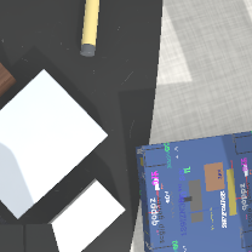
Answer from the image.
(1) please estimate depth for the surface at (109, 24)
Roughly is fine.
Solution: 45 cm.
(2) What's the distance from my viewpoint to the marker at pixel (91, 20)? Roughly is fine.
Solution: 43 cm.
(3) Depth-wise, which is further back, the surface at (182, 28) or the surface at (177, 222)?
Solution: The surface at (182, 28).
